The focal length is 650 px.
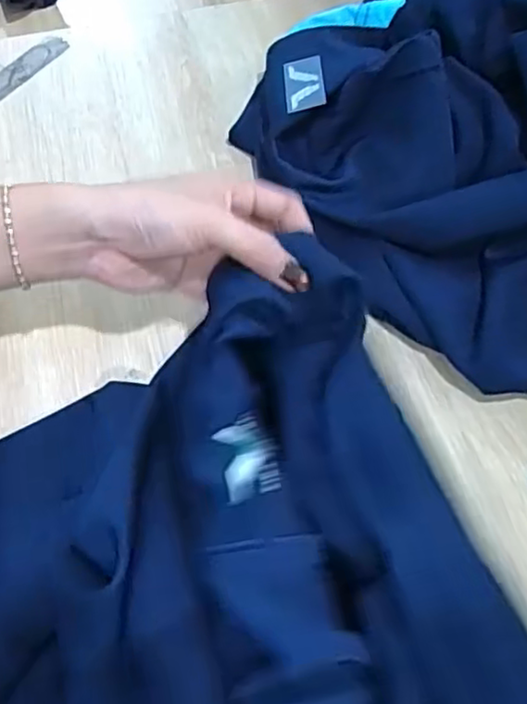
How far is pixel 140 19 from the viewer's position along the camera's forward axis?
502mm

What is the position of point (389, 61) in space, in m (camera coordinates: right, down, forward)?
(0.082, -0.195, 0.427)

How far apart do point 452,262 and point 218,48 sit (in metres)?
0.250

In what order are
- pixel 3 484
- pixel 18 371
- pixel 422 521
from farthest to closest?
pixel 18 371, pixel 3 484, pixel 422 521

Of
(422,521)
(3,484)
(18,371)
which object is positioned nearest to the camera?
(422,521)

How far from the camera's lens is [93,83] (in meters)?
0.472

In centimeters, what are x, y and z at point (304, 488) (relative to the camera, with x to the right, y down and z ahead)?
(1.4, 5.9, 33.6)

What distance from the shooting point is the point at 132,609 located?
0.340 metres

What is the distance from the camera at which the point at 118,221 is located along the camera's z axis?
315mm

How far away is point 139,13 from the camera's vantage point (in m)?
0.508

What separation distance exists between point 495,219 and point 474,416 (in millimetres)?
117

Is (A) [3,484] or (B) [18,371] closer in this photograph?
(A) [3,484]

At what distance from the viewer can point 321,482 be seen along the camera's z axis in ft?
1.098

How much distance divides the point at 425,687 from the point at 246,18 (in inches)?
18.41

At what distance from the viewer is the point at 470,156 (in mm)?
447

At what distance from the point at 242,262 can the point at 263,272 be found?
0.039 feet

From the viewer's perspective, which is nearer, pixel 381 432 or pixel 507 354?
pixel 381 432

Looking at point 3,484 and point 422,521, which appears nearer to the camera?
point 422,521

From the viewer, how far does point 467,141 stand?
44.7cm

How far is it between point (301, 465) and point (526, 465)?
0.514 ft

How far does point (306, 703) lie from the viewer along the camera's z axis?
0.297 meters

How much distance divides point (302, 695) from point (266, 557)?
4.9 centimetres

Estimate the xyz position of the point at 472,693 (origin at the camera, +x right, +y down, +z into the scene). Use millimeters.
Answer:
(74, 124, 309)
